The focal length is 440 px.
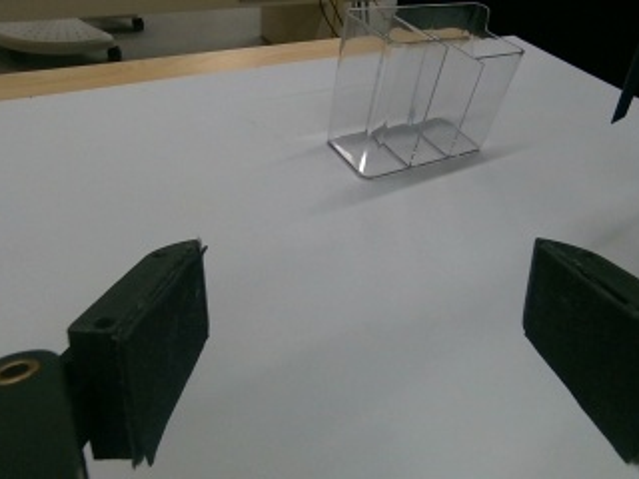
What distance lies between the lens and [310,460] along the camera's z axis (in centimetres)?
17.8

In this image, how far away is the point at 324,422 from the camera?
0.624 feet

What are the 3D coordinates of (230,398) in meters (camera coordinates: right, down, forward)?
(-0.040, 0.071, 0.193)

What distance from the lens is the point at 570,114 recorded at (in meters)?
0.444

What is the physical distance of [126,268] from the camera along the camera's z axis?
0.239 metres

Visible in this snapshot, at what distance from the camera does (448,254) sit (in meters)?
0.276

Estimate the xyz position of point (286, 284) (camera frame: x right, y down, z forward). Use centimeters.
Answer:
(-1.8, 2.5, 24.3)

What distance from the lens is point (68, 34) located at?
62.96 inches

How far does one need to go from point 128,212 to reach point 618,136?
448 millimetres

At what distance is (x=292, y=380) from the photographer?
20.3cm

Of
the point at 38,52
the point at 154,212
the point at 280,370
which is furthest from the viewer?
the point at 38,52

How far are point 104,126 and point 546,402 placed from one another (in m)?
0.345

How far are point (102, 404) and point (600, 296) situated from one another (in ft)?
0.271

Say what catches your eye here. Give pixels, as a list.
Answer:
- clear divided organizer (416, 90)

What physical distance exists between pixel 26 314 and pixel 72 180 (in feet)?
0.354

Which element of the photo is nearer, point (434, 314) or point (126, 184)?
point (434, 314)

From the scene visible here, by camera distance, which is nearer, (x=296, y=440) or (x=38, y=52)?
(x=296, y=440)

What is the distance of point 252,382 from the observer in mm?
200
